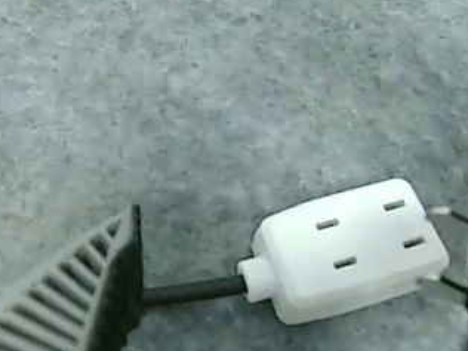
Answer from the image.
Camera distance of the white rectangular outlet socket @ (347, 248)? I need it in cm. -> 15.7 cm
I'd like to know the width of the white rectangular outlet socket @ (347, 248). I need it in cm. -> 2.8 cm
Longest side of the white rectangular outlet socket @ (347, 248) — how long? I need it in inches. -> 1.8 in
